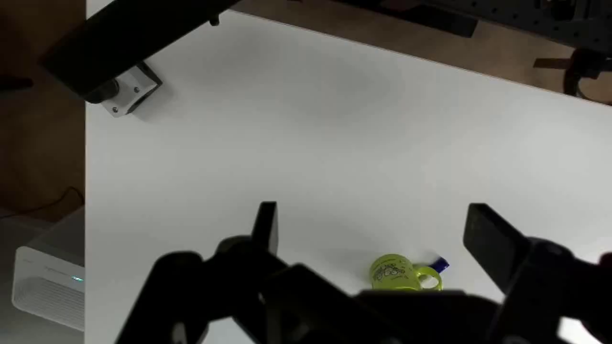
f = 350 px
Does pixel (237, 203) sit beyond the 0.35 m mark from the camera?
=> yes
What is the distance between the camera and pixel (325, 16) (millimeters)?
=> Around 1240 mm.
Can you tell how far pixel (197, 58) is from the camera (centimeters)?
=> Estimated at 55 cm.
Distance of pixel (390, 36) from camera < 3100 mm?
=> yes
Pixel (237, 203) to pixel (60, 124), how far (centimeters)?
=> approx 125 cm
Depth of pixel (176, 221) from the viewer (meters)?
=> Somewhere near 0.66 m.
